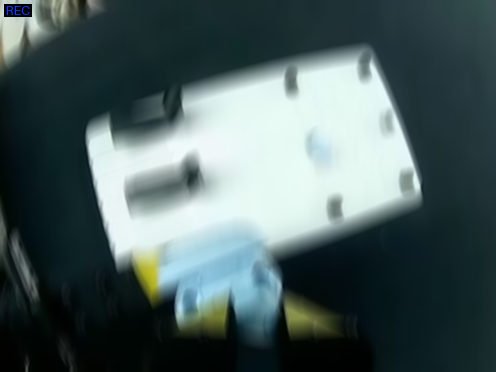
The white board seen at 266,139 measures 16.1 cm across.
